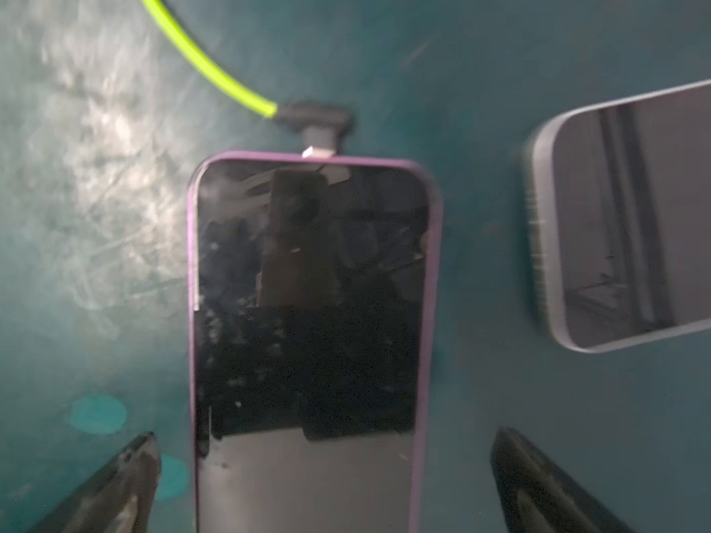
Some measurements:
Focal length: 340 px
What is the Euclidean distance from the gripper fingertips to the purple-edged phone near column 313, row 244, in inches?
2.2
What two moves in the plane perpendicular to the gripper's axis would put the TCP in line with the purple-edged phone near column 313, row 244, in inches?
left by 0.1, up by 1.7
